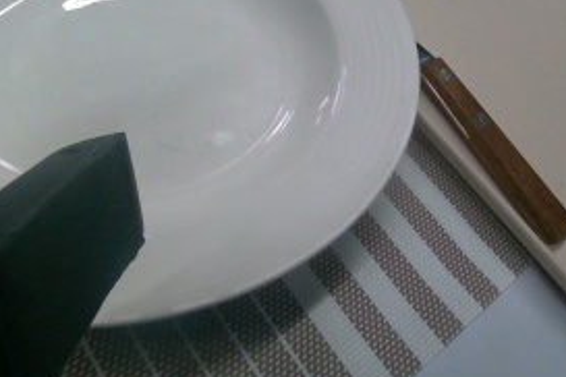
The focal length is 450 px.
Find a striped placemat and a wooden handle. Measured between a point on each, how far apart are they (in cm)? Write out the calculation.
Striped placemat: pixel (283, 363), depth ≈ 14.8 cm
Wooden handle: pixel (535, 204), depth ≈ 18.8 cm
Gap across the image ≈ 11.3 cm
Depth gap = 18.8 - 14.8 = 4.0 cm
Straight-line distance = √(gap across the image² + depth gap²) = √(11.3² + 4.0²) = 12.0 cm
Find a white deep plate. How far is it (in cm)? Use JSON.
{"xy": [224, 50], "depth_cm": 19.8}
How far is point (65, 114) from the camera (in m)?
0.17
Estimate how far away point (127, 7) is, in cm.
19.6
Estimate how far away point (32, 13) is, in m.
0.18
